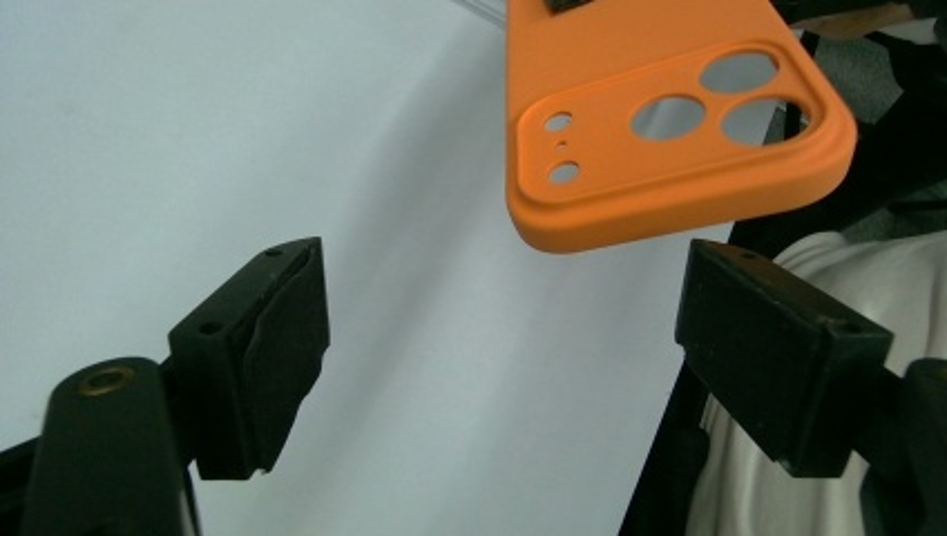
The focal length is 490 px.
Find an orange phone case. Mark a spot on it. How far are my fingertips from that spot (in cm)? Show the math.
Where the fingertips would meet: pixel (517, 295), depth ~ 11.2 cm
Orange phone case: pixel (610, 186), depth ~ 10.6 cm
Forward = object depth - fingertip depth = 10.6 - 11.2 = -0.6 cm
Right of the fingertips ~ 2.0 cm
Down from the fingertips ~ -2.4 cm
Distance = sqrt(forward**2 + right**2 + down**2) = sqrt((-0.6)**2 + 2.0**2 + (-2.4)**2) = 3.2 cm
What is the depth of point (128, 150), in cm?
24.8
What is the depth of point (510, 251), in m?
0.270
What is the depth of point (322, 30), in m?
0.285
